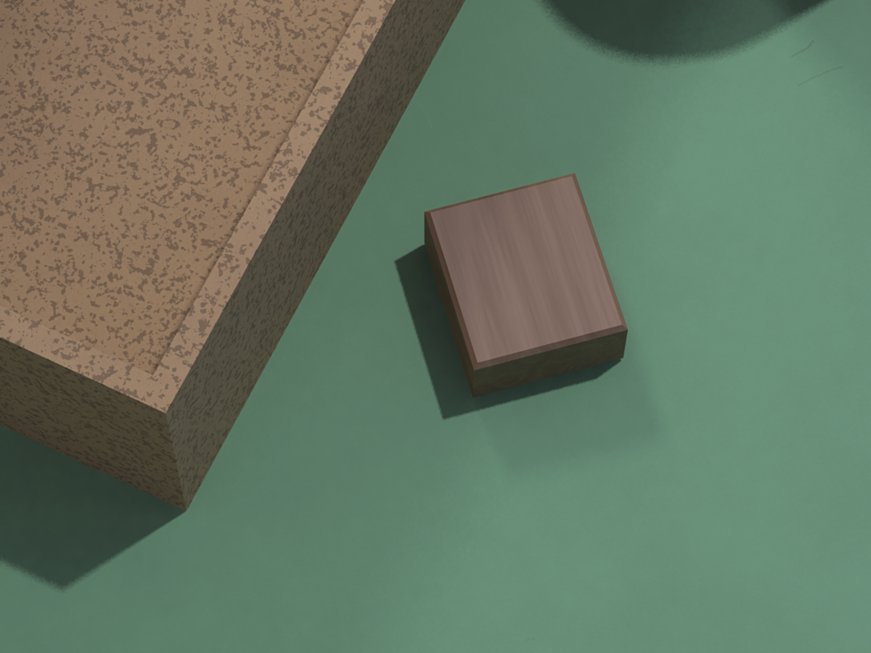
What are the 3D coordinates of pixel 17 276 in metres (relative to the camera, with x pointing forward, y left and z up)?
(0.863, 0.120, 0.014)

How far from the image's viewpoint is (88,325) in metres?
0.858

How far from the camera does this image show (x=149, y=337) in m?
0.856

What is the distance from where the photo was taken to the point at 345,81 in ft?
2.649

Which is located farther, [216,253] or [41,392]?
[216,253]

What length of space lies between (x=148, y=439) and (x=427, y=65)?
0.528ft

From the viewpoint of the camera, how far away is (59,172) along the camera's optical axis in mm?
876

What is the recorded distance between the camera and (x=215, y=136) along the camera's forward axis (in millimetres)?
881

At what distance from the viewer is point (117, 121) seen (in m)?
0.883

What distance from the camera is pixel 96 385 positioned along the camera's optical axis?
2.547 feet

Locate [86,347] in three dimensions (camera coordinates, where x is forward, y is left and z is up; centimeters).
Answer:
(77.7, 9.0, -0.6)

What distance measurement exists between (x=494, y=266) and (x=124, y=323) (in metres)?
0.107

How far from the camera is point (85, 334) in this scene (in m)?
0.856

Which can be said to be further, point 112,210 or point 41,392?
point 112,210

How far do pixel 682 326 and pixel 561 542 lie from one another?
0.243ft

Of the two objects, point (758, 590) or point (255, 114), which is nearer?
point (758, 590)

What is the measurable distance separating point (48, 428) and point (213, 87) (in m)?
0.121
